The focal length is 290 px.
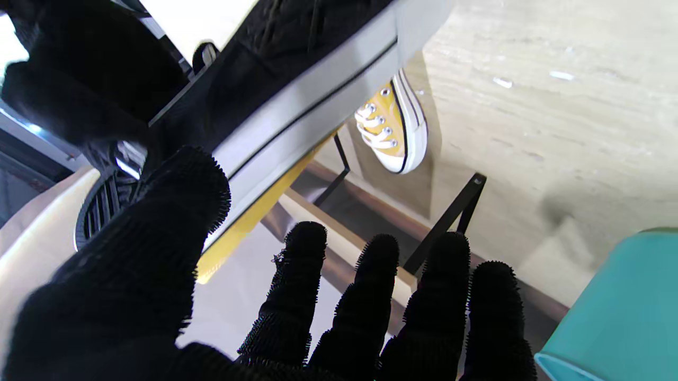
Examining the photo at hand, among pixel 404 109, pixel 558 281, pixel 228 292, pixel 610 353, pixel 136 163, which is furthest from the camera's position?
pixel 228 292

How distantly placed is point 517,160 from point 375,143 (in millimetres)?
155

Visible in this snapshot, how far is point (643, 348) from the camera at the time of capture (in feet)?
0.63

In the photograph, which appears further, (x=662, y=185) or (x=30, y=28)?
(x=662, y=185)

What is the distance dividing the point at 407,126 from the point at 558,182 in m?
0.16

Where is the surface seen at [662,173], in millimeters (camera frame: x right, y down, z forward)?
(244, -21, 208)

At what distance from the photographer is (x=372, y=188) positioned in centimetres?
65.4

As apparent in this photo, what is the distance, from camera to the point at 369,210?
656 mm

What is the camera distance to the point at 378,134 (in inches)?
13.55

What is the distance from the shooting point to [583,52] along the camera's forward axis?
0.19 m

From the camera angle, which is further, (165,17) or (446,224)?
(165,17)

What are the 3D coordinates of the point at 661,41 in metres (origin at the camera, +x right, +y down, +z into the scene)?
(0.185, -0.090, 0.157)

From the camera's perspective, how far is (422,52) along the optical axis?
0.910ft

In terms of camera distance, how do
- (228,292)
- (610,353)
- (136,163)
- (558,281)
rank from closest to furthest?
1. (136,163)
2. (610,353)
3. (558,281)
4. (228,292)

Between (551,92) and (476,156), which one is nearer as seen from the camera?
(551,92)

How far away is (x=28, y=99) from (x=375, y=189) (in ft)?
1.87

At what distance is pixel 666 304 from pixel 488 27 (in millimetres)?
237

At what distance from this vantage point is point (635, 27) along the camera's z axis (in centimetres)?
16.0

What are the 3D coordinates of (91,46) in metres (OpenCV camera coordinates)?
(-0.132, -0.086, 0.158)

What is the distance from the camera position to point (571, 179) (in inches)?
10.63

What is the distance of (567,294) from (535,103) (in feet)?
1.11

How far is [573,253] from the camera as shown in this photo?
348 millimetres

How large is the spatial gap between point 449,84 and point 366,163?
0.30 metres
